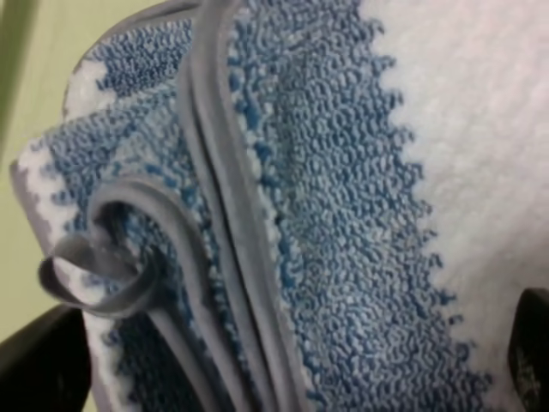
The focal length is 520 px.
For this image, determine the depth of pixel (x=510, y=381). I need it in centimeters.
Roughly 9.9 cm from the viewpoint.
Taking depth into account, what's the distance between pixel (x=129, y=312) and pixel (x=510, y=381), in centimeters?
Close to 7.8 cm.
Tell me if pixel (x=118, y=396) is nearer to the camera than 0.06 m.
no
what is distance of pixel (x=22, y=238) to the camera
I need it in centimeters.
Maybe 19.0 cm.
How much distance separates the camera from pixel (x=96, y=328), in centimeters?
It's about 10.4 cm away.
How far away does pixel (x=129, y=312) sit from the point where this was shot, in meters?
Close to 0.112 m.
